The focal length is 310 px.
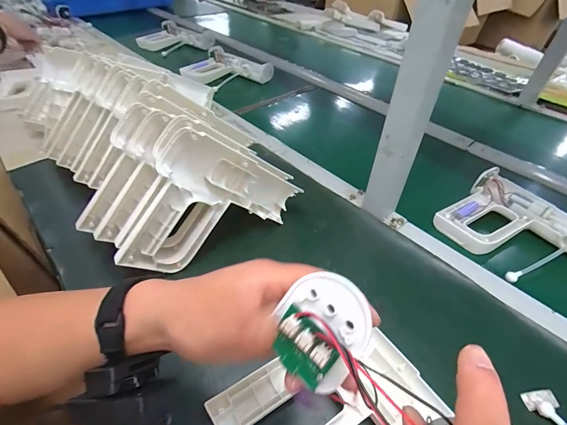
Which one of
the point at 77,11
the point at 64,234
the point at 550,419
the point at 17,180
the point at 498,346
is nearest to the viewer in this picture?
the point at 550,419

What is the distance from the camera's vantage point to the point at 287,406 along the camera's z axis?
0.303m

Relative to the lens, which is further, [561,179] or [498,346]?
[561,179]

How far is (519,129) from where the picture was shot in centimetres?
84.6

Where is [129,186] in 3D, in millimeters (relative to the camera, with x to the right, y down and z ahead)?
(-194, -32, 387)

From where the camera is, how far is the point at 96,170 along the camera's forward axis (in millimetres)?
467

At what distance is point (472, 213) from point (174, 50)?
105.8 centimetres

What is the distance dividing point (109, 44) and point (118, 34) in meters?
0.448

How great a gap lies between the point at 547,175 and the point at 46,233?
912 mm

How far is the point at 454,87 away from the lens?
941 mm

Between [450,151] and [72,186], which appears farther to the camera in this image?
[450,151]

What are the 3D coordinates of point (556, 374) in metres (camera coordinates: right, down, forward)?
(0.297, 0.176, 0.334)

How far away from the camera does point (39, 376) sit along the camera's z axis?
0.228 meters

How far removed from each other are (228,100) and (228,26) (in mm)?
1119

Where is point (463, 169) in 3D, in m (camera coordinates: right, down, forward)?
(0.391, -0.094, 0.668)

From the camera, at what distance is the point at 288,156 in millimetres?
624

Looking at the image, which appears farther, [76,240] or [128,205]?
[76,240]

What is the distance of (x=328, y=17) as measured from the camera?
4.515ft

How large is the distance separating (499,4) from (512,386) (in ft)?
8.881

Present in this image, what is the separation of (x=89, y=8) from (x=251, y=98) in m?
0.970

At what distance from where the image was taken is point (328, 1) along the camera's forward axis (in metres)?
1.702

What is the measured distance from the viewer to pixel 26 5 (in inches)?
43.69

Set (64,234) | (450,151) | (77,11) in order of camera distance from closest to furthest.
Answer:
(64,234)
(450,151)
(77,11)
